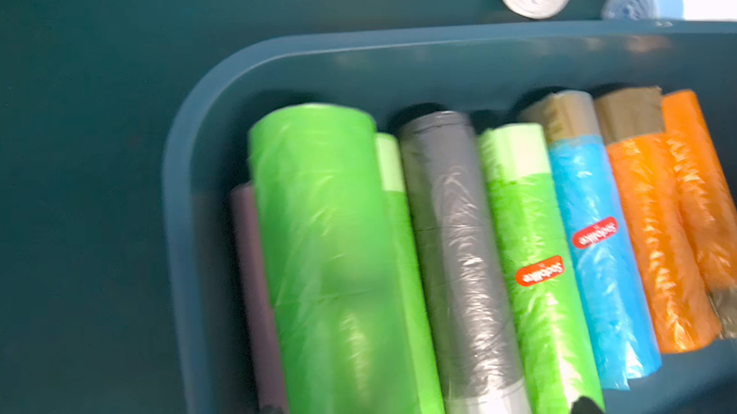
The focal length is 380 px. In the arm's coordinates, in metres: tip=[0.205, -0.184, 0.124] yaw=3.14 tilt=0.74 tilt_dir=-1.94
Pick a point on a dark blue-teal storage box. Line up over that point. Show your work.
Dark blue-teal storage box: pixel (177, 180)
Going straight down, the gripper lands at: (390, 379)
Offset right in the image ≈ -0.070 m
Offset up in the image ≈ 0.060 m
Image right, in the arm's axes = (cos(yaw), sin(yaw)) = (cos(3.14), sin(3.14)) = (-1.000, 0.002)
Image up, in the arm's axes = (-sin(yaw), cos(yaw)) = (-0.002, -1.000)
Move = offset right * image right + offset up * image up = -0.070 * (-1.000, 0.002) + 0.060 * (-0.002, -1.000) = (0.070, -0.060) m
Target = tip + move = (0.205, -0.184) + (0.070, -0.060) = (0.275, -0.244) m
Length of the move = sqrt(0.070^2 + (-0.060)^2) = 0.092 m
Already lined up (within 0.02 m)? 0.092 >= 0.02, so no
